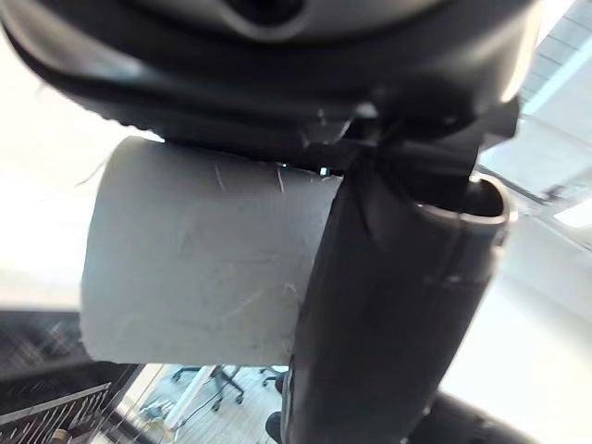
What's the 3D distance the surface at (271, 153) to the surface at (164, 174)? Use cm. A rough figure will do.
approx 3 cm
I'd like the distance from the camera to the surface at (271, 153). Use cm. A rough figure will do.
Close to 7 cm.
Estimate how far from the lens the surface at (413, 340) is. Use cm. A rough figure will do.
6 cm.
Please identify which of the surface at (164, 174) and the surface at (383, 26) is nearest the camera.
Should be the surface at (383, 26).
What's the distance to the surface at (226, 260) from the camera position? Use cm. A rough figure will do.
The camera is 7 cm from the surface at (226, 260).
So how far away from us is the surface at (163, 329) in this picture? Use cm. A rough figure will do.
Close to 7 cm.
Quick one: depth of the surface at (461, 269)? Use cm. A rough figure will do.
Around 5 cm.
